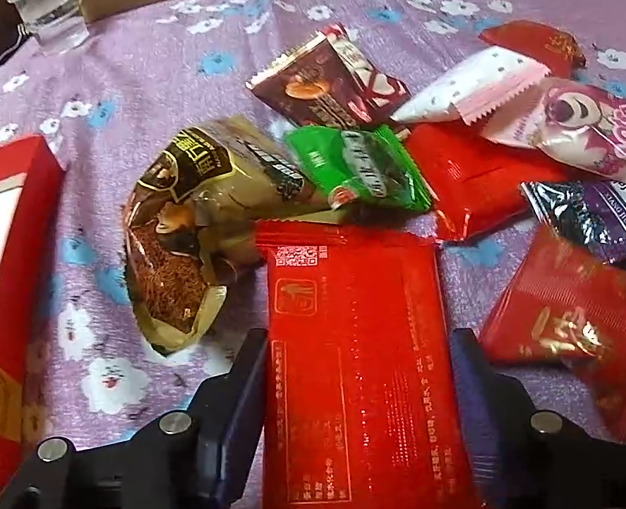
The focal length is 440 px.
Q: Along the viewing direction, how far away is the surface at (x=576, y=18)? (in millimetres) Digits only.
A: 251
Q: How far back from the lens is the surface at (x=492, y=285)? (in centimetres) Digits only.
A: 14.2
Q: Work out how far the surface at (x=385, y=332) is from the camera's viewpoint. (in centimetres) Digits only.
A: 12.0
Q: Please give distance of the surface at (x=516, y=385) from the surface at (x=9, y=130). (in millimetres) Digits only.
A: 344
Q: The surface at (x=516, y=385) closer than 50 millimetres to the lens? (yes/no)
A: no
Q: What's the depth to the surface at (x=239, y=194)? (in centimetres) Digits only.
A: 14.2
